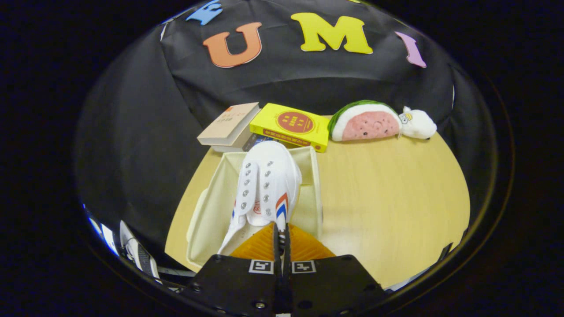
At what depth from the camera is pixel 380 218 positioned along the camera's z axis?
251 millimetres

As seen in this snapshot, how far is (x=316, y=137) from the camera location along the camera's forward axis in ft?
1.451

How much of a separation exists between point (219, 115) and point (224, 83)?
235 mm

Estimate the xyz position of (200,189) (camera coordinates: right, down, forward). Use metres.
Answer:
(-0.296, 0.108, 0.416)

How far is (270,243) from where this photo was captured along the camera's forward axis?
0.097 metres

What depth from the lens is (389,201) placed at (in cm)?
27.3

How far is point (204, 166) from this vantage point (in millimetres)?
500

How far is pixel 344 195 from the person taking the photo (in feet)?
1.049

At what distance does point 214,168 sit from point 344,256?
514 millimetres

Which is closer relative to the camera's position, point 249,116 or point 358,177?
point 358,177

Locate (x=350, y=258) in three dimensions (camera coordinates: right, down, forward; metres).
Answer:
(0.041, 0.071, 0.063)

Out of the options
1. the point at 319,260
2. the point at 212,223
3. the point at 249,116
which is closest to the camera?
the point at 319,260

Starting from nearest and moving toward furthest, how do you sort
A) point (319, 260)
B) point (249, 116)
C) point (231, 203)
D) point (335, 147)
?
point (319, 260) → point (231, 203) → point (335, 147) → point (249, 116)

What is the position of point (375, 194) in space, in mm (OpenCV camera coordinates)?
(226, 95, 300)

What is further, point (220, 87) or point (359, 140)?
point (220, 87)

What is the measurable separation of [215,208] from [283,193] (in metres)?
0.167

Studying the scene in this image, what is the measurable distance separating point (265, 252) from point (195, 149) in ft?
3.061

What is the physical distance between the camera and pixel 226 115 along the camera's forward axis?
1.810 feet

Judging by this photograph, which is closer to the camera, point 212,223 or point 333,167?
point 212,223

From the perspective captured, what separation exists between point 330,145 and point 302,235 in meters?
0.399

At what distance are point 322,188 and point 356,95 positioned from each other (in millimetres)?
600

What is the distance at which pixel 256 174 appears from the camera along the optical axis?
0.540ft

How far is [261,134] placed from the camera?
499 mm
